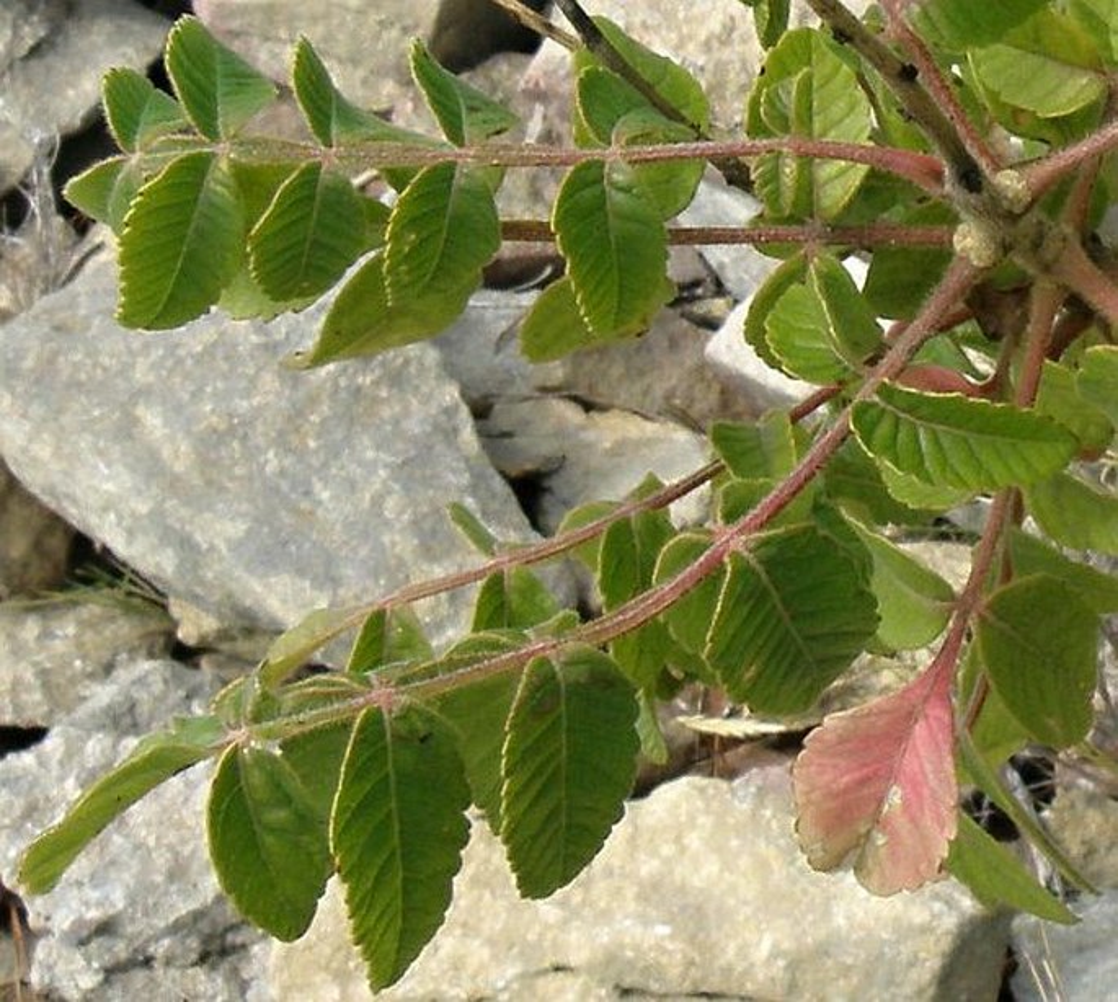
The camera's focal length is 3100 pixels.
The green leaflet @ 399,836 and the pink leaflet @ 882,787: distance? Roughly is fine. Answer in a sentence. -> The vector from the green leaflet @ 399,836 to the pink leaflet @ 882,787 has a length of 3 inches.
The spot at 368,727 and the spot at 462,188: distance? Roughly is fine. Answer in a sentence. -> The vector from the spot at 368,727 to the spot at 462,188 has a length of 3 inches.
The spot at 421,199 and the spot at 227,802: distance? Roughly is fine. Answer in a sentence. -> The vector from the spot at 421,199 to the spot at 227,802 has a length of 3 inches.
What is the depth value of the pink leaflet @ 882,787? Roughly is fine. Answer in a sentence. -> The pink leaflet @ 882,787 is at a depth of 18 inches.
